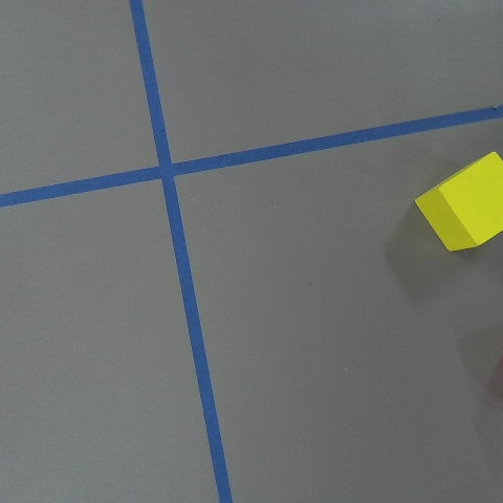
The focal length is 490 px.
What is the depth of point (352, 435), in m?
0.380
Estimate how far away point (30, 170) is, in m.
0.383
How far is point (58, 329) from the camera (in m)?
0.378
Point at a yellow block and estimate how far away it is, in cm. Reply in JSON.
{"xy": [480, 199], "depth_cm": 33.8}
